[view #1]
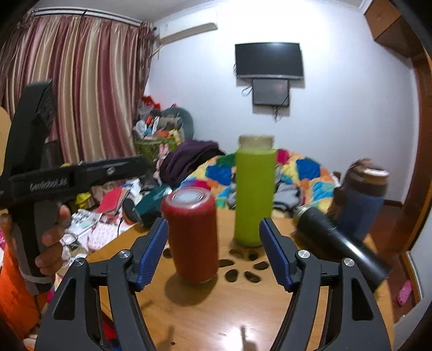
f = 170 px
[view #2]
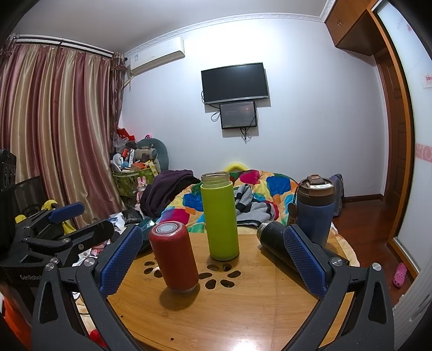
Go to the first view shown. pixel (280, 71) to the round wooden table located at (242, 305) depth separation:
122.2 cm
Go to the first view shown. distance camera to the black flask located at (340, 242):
17.1 cm
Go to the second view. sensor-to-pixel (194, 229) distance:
72.2 cm
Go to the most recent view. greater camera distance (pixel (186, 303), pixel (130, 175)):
Pixel (130, 175)
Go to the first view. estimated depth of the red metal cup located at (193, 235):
16.0 cm
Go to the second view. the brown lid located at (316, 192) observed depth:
24.9 cm
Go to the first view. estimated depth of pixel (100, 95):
140.6 cm
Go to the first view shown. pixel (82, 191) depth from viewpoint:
8.5 cm
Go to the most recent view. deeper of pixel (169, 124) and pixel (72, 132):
Pixel (169, 124)
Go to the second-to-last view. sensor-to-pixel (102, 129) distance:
153.9 cm
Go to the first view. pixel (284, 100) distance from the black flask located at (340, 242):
170.8 cm
